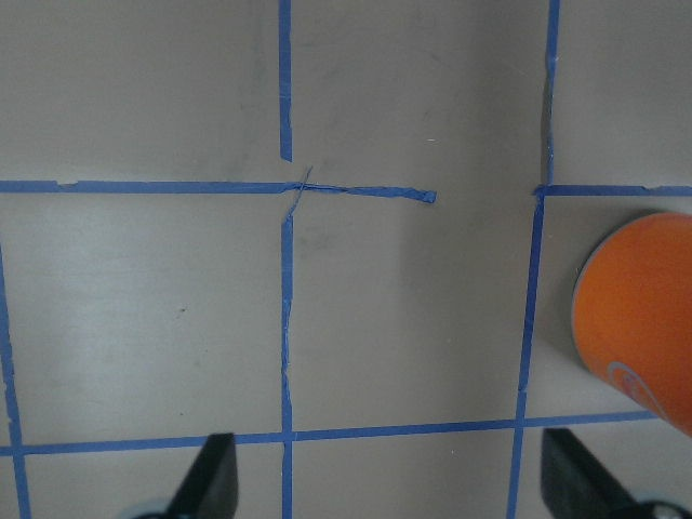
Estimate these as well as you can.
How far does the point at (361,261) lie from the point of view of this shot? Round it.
46 centimeters

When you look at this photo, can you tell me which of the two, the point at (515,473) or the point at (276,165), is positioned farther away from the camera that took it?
the point at (515,473)

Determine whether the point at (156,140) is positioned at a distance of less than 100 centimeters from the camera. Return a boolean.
true

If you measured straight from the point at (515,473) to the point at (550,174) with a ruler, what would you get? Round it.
31 centimeters

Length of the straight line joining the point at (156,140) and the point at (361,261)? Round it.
21 centimeters

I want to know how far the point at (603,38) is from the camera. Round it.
45 centimeters

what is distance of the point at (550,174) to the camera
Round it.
47 centimeters

